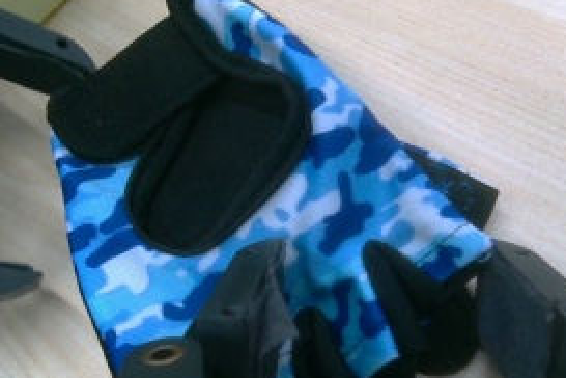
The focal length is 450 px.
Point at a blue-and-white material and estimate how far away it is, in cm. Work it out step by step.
Position in the image: (357, 196)
Edges: (112, 362), (363, 106)
Size in the image = √((363 - 112)² + (362 - 106)²) = 359 px
Physical size ≈ 7.7 cm
Depth = focal length · physical size / size in the image = 450 · 7.7 / 359 = 9.7 cm
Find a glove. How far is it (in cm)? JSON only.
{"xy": [224, 152], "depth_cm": 11.4}
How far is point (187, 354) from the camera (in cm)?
6.2
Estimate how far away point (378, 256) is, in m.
0.101
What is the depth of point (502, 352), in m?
0.082
